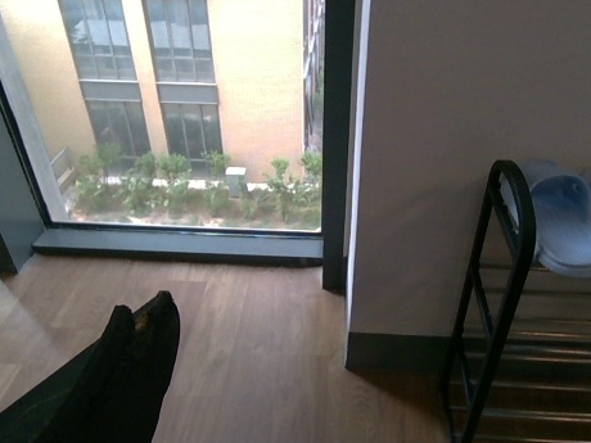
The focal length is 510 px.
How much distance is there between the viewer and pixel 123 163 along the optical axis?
1256 mm

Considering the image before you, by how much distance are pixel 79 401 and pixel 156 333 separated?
19mm

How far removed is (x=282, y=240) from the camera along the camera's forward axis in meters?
1.340

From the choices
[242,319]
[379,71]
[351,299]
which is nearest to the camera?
[379,71]

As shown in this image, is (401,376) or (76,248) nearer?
(401,376)

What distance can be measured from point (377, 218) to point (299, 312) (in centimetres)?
46.9

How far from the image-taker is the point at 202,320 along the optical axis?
46.21 inches

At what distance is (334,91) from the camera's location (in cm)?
91.2

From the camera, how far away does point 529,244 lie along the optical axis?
0.535 metres

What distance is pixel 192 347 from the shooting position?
1.107 metres

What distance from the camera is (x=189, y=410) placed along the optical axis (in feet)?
3.209

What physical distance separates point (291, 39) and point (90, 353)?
99.0cm

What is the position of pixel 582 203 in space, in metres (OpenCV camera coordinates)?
(0.354, -0.022, 0.604)

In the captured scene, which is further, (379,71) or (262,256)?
(262,256)

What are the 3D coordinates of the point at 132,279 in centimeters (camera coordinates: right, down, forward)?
(-40.0, 14.2, 131.1)

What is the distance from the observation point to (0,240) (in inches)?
51.11

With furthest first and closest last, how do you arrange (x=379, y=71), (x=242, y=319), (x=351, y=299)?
(x=242, y=319) → (x=351, y=299) → (x=379, y=71)

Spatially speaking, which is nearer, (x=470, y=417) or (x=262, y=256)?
(x=470, y=417)

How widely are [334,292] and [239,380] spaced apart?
309 millimetres

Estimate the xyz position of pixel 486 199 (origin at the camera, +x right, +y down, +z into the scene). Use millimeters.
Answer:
(264, -30, 690)

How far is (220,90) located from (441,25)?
0.600 m

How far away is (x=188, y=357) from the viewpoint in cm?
108.4

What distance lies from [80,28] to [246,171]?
45.2 centimetres
